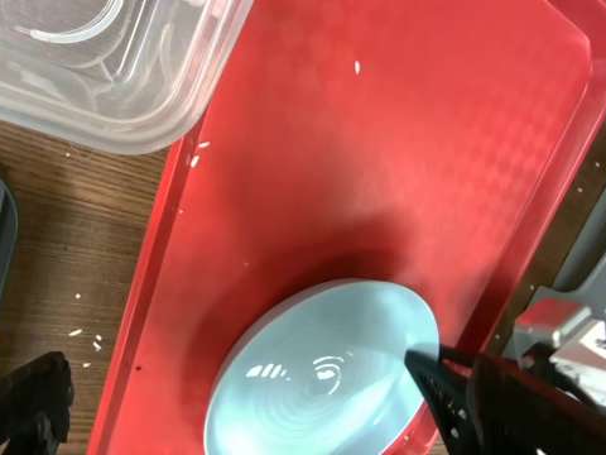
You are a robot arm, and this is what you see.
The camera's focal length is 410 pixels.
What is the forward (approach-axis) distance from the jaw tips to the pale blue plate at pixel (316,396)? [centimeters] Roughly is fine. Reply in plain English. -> The remaining forward travel before the fingers are even with the pale blue plate at pixel (316,396) is 14 cm.
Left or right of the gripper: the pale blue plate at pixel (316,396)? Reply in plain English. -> Relative to the gripper, the pale blue plate at pixel (316,396) is on the right.
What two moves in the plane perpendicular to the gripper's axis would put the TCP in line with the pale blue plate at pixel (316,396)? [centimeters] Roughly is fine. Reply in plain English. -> Aligning the claw with the pale blue plate at pixel (316,396) in the tool frame takes 3 cm to the right and 17 cm down.
